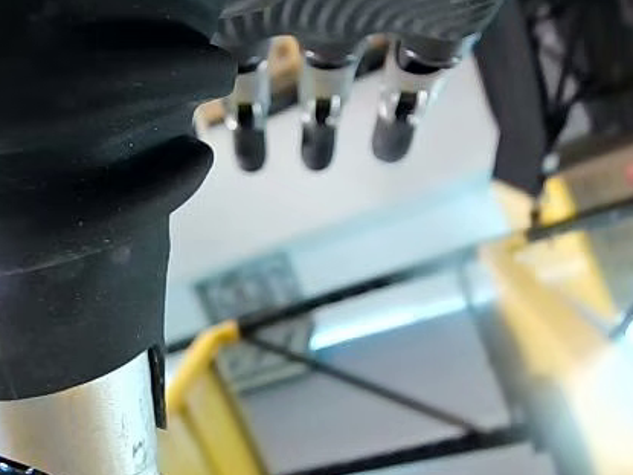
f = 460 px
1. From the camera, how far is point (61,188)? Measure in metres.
About 0.061 metres.
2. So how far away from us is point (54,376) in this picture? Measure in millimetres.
78 millimetres from the camera.
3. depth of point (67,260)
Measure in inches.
Maybe 2.6 inches.
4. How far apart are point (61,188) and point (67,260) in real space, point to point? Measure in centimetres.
1.2 centimetres
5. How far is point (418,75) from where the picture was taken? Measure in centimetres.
Depth: 14.5 centimetres.
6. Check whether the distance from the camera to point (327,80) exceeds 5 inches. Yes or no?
yes
